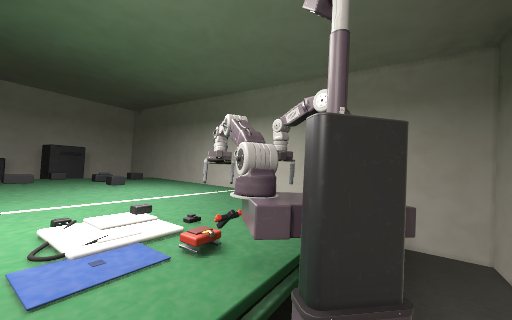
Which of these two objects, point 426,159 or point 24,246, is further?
point 426,159

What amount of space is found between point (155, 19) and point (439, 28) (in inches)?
140.76

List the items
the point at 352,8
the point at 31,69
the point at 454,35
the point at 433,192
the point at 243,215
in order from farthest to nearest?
the point at 31,69
the point at 433,192
the point at 454,35
the point at 352,8
the point at 243,215

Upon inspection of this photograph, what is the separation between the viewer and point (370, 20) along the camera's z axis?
103.58 inches

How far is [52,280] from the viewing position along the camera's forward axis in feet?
2.576

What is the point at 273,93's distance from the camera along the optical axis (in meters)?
4.932

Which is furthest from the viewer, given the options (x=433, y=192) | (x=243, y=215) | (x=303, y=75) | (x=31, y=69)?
(x=31, y=69)

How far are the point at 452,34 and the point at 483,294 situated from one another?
304.2 centimetres

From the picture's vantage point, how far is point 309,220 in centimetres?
45.5

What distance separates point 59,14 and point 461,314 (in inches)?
214.80

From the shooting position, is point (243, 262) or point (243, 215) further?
point (243, 262)

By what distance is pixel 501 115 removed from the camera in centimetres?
284.6

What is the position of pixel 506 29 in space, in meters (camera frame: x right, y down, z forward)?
(3.046, -1.587, 2.661)

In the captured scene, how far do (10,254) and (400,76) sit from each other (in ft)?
15.490

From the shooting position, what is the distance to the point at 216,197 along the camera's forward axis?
3.004 m

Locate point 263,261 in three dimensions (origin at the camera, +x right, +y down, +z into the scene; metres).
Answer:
(0.036, 0.493, 1.063)

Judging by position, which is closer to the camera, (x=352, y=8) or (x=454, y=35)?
(x=352, y=8)

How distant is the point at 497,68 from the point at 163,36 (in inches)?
184.61

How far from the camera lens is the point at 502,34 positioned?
2757mm

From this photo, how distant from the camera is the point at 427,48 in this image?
10.332ft

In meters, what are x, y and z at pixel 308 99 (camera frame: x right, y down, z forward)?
(0.216, -0.248, 0.899)

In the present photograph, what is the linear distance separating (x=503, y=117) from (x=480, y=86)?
567 millimetres

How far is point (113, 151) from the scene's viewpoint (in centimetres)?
769.3
